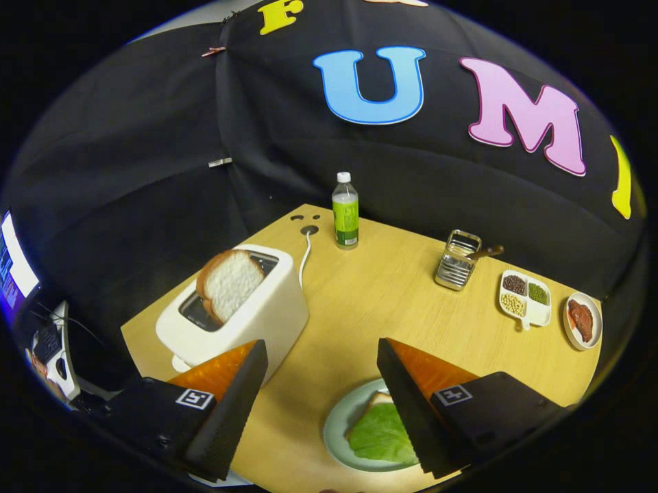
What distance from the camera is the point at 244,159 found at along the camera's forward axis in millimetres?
838

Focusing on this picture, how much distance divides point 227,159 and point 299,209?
1.388 ft

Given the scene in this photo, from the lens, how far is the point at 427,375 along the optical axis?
8.4 cm

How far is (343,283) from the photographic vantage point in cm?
48.2

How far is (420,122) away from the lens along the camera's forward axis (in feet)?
1.50

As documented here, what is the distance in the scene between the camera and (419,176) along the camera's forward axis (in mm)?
560

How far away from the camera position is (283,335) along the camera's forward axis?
0.30 metres

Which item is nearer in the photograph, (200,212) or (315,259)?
(315,259)

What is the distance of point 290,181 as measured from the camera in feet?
2.78

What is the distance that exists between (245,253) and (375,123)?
0.53 m

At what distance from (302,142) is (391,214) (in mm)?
410

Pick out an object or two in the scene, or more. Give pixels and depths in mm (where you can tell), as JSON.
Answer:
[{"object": "table", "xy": [360, 301], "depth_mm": 434}, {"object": "greens", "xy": [382, 434]}, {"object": "toaster", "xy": [264, 316], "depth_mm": 243}, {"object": "slice", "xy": [228, 282], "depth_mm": 239}, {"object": "plate", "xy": [338, 419], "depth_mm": 211}]

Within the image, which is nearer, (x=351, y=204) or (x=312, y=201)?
(x=351, y=204)

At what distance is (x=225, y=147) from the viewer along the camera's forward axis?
0.81 metres

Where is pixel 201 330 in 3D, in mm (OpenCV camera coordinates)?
(-136, 101, 195)

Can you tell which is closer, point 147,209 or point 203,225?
point 147,209

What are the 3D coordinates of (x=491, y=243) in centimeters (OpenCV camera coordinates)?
(46.9, -1.6, 52.9)

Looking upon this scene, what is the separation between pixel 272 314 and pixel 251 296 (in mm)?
43
